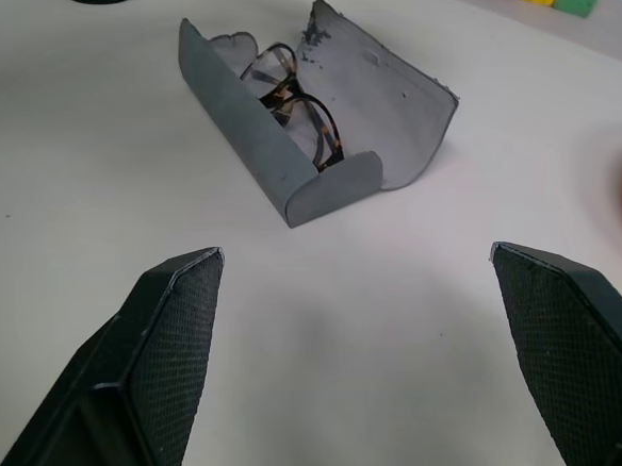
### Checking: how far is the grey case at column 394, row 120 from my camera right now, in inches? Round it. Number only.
10

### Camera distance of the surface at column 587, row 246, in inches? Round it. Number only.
9

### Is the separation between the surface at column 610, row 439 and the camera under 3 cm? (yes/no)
No

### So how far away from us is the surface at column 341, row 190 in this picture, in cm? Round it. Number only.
21

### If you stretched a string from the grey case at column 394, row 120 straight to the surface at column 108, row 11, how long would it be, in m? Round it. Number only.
0.28

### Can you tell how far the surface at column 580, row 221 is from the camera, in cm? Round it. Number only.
23

